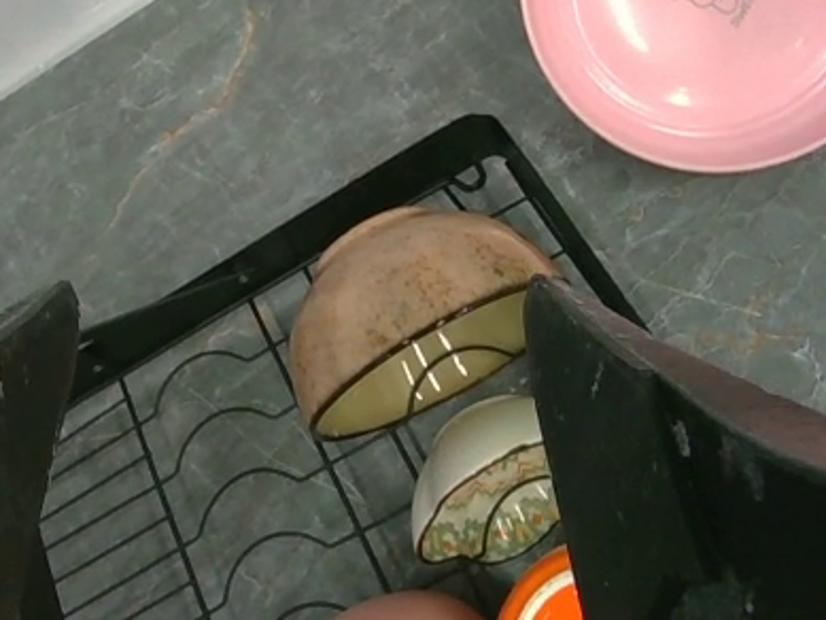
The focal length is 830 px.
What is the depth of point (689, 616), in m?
0.09
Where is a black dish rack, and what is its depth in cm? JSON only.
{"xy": [209, 534], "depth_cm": 43.2}
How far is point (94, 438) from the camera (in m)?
0.48
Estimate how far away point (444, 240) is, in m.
0.33
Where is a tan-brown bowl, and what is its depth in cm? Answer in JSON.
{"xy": [413, 311], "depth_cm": 31.2}
